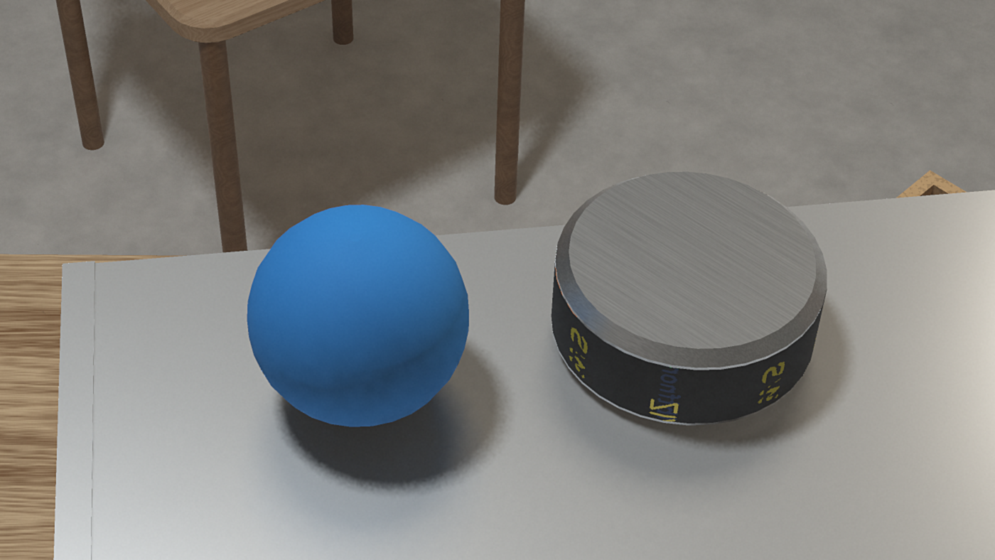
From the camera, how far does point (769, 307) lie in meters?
0.564

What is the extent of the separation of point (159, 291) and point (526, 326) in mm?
121

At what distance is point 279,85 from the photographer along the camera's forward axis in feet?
8.134

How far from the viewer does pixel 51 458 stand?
49.74 inches

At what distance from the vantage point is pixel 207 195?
2330 mm

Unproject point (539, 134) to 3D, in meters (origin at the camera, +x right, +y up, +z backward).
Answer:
(0.054, 0.190, -2.425)

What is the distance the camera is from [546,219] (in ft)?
7.600

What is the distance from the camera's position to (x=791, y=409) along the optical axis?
58.2 cm

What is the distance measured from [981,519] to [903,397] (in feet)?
0.163

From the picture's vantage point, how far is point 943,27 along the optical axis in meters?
2.600

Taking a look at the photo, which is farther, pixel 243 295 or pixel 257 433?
pixel 243 295

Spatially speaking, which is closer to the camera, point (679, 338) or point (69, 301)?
point (679, 338)

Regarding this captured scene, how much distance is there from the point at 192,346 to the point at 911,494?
0.751 ft

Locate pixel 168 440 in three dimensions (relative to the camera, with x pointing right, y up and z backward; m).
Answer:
(-0.100, -0.049, -0.567)

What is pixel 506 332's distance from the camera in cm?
60.1

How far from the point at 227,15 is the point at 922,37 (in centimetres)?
113.5
